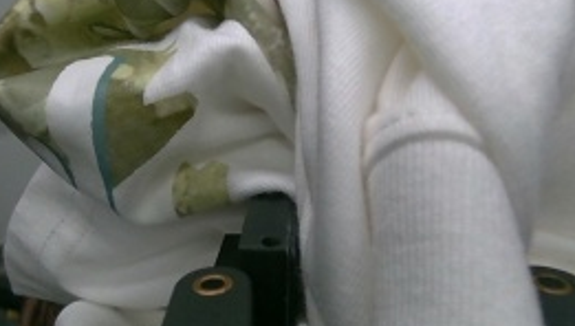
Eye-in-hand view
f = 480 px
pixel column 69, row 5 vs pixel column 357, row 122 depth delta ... 21 millimetres
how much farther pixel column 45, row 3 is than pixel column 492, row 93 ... 29 millimetres
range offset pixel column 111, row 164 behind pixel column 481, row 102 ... 28 millimetres
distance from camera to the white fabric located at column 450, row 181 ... 66 millimetres
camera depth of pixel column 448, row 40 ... 73 millimetres
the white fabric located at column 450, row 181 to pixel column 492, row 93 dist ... 15 millimetres
